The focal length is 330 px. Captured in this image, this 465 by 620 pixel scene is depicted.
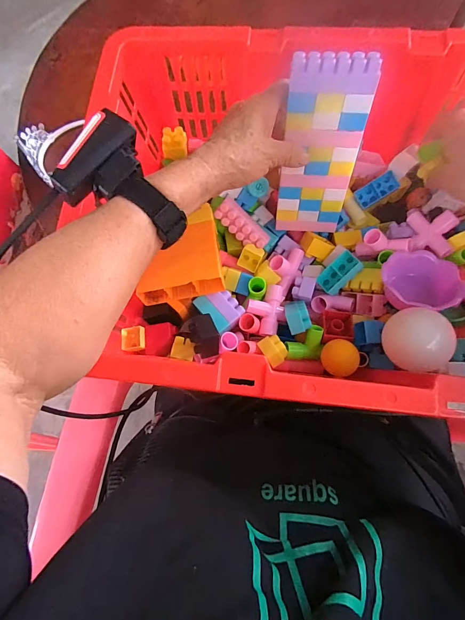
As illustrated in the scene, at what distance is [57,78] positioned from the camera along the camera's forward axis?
535 millimetres

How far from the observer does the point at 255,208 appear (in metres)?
0.419

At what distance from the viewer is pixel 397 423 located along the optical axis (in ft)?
1.323

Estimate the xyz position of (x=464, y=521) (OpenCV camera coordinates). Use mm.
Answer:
(249, 227, 356)

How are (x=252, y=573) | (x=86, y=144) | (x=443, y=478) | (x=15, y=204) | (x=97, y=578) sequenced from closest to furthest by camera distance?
(x=97, y=578) < (x=252, y=573) < (x=86, y=144) < (x=443, y=478) < (x=15, y=204)

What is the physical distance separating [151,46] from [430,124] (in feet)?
1.040

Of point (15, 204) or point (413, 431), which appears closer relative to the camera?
point (413, 431)

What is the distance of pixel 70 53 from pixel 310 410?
66.5 centimetres

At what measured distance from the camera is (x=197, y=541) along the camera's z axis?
19.9 centimetres

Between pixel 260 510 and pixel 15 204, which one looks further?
pixel 15 204

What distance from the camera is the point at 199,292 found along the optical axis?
0.354 m

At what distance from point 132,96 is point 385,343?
36.8 cm

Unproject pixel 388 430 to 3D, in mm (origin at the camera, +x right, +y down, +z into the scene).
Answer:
(185, 142, 392)

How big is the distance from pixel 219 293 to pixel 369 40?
283 mm

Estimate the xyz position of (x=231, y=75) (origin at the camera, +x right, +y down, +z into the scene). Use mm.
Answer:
(-1, -253, 357)

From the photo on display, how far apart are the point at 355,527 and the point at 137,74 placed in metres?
0.450

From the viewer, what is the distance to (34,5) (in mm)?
1310

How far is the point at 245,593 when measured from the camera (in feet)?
0.566

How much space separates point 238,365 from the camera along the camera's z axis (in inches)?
9.65

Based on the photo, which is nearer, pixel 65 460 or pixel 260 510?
pixel 260 510

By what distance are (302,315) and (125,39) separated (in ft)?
1.080

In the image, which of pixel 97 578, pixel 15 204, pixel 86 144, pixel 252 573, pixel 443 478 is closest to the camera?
pixel 97 578

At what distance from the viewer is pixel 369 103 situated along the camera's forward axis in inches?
10.98
